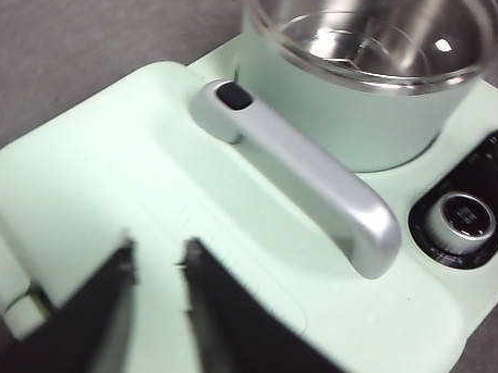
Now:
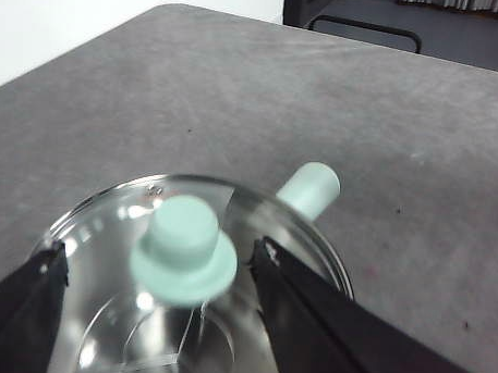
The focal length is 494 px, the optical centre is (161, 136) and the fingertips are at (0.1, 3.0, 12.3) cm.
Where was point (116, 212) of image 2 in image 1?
out of view
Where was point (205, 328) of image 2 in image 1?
[363, 54]
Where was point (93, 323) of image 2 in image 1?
[287, 27]
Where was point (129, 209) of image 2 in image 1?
out of view
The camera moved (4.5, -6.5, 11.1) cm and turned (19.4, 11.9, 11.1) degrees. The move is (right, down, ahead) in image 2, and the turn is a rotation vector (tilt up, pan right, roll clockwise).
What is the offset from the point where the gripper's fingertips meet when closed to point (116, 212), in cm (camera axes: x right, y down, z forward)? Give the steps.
Match in image 1: out of view, so can't triangulate
Depth ~ 28.8 cm
Right of the camera = (x - centre x) * depth / focal length = (116 - 161) * 28.8 / 494 = -2.6 cm
Down from the camera = (y - centre y) * depth / focal length = (212 - 136) * 28.8 / 494 = 4.4 cm
Offset = (right, down, depth) - fingertips = (-2.6, 4.4, 28.8) - (0.1, 3.0, 12.3) = (-2.7, 1.4, 16.5) cm
If I closed now, would that point be between the fingertips? no
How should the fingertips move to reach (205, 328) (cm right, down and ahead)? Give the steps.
Match in image 1: (363, 54)
Lens distortion: small
Corrected for the turn = (363, 54) rotated by (-19.4, -11.9, -11.1) degrees = (247, 197)
Shift in y = 197 - 328 = -131 px
Pixels from centre = 197 - 136 = 61 px
Depth = (focal length * move down - pixels from centre * move ahead) / shift = (494 * (-6.5) - 61 * 11.1) / (-131) = (-3211 - 677.1) / (-131) = -3888.1 / (-131) = 29.7 cm
Right of the camera = (x - centre x) * depth / focal length = (205 - 161) * 29.7 / 494 = 2.6 cm
Down from the camera = (y - centre y) * depth / focal length = (328 - 136) * 29.7 / 494 = 11.5 cm
Offset = (right, down, depth) - fingertips = (2.6, 11.5, 29.7) - (0.1, 3.0, 12.3) = (2.5, 8.5, 17.4) cm
If I closed now, would that point be between the fingertips? no
